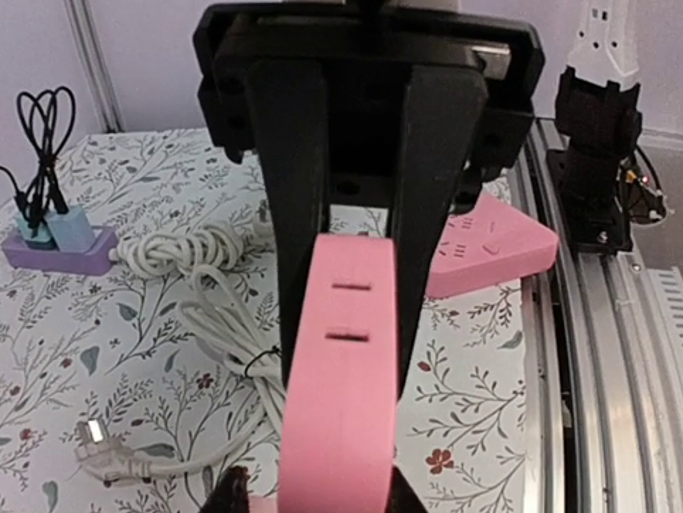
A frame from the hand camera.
What's the distance to point column 13, row 289 from the camera position, in centimetres? Digits only.
Answer:
45.5
From the camera's point of view, is point column 492, row 213 more than 100cm away?
Answer:
Nope.
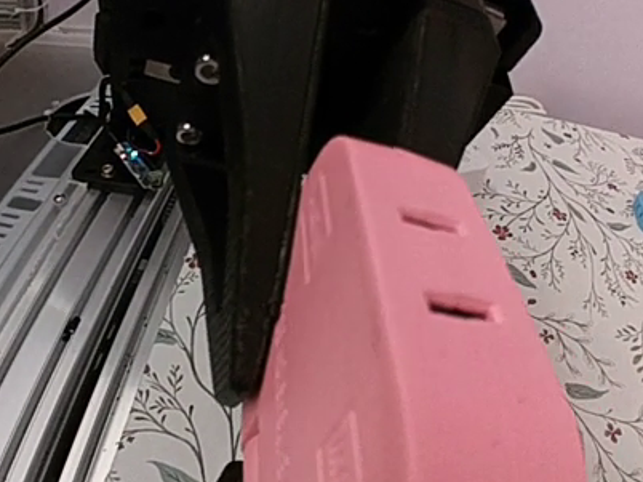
What's the distance to point column 455, row 176 from the camera position, in centimetres? Digits only.
Answer:
6.4
From the camera's point of view, is point column 283, row 263 more than 10cm away?
Answer:
Nope.
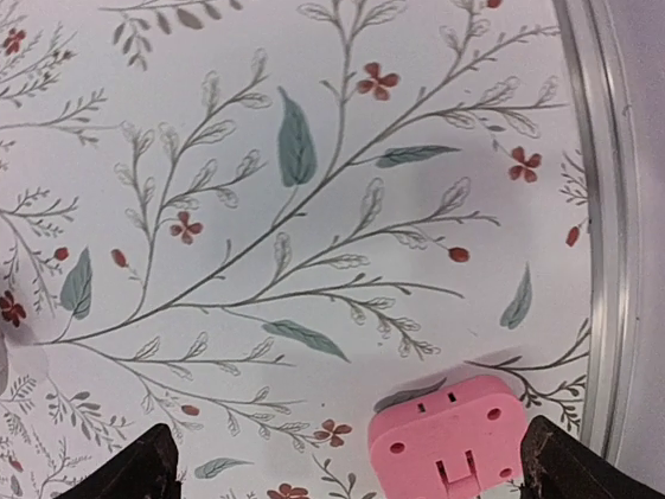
What's the distance to point column 492, row 257 from the camera position, in centimetres? Digits only.
Answer:
14.4
From the camera's point of view, is point column 346, row 186 more than 6cm away?
Answer:
Yep.
